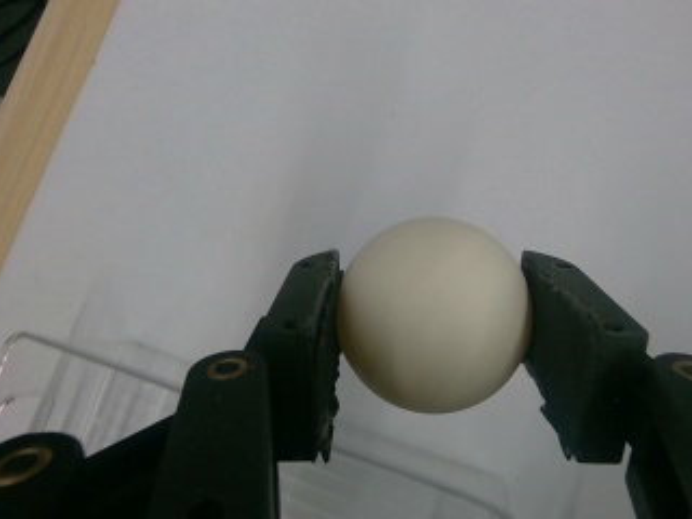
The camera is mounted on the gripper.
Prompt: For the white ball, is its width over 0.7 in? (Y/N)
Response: Y

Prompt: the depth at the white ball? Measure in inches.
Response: 2.9 in

